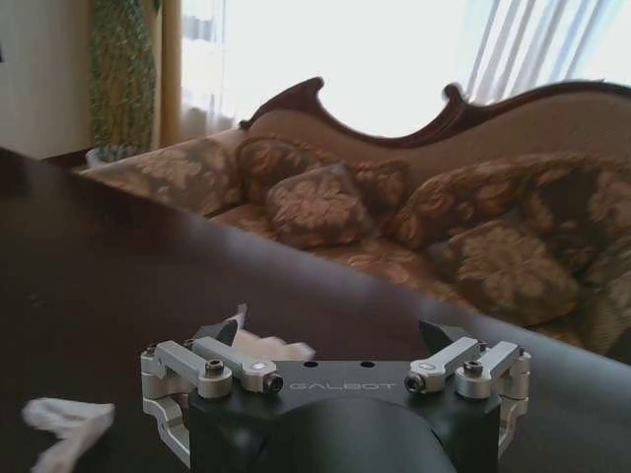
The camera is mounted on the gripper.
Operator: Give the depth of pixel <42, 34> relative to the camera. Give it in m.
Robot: 2.162m
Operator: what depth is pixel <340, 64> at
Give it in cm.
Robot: 210.1cm
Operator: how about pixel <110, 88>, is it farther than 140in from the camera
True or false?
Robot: False
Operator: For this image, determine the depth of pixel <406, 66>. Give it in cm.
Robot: 198.7cm
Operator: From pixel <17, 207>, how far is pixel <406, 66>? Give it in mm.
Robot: 1929mm
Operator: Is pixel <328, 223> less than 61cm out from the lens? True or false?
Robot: False
